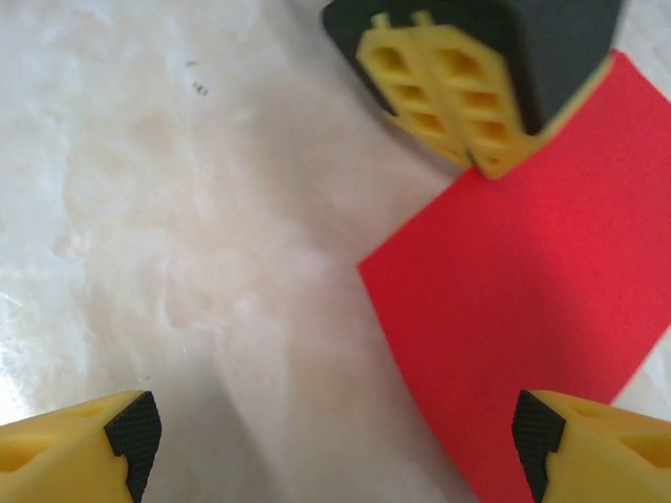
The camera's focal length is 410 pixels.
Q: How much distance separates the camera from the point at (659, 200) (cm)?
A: about 17.7 centimeters
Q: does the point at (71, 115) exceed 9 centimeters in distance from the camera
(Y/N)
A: Y
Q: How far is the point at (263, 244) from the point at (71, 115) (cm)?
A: about 7.1 centimeters
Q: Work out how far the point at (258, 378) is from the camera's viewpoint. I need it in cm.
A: about 12.1 centimeters
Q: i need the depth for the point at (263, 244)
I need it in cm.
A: about 13.1 centimeters
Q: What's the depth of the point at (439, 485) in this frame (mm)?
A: about 127 millimeters
